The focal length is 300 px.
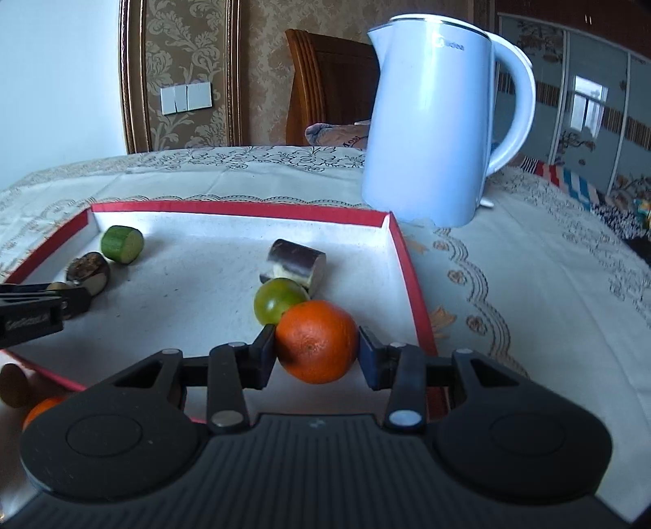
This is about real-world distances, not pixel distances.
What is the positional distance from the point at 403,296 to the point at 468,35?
268 mm

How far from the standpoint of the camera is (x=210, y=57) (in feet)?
2.66

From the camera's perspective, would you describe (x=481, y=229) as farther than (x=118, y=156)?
No

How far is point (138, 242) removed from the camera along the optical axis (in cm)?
24.0

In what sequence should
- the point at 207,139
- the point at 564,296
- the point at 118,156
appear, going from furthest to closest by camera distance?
the point at 207,139
the point at 118,156
the point at 564,296

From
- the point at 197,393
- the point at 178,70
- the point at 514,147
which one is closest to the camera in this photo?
the point at 197,393

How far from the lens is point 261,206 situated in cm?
26.2

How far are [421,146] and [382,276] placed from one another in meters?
0.15

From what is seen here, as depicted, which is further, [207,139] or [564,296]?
[207,139]

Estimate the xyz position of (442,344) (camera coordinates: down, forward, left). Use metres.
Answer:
(0.057, 0.180, -0.083)

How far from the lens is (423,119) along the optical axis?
27.7cm

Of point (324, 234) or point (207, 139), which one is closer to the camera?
point (324, 234)

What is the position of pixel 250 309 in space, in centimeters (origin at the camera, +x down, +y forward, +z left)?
(3.6, 20.1, 4.4)

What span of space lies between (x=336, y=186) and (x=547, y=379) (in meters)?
0.33

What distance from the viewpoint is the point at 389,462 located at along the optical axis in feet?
0.14

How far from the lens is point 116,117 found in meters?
0.72

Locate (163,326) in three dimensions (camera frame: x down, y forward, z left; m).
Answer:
(0.047, 0.183, 0.102)

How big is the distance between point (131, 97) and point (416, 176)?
2.844ft

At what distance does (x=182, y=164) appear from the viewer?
1.569ft

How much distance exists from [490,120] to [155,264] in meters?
0.38

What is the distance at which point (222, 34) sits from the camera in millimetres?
789

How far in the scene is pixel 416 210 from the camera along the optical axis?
0.32 m

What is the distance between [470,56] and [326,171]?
0.881ft
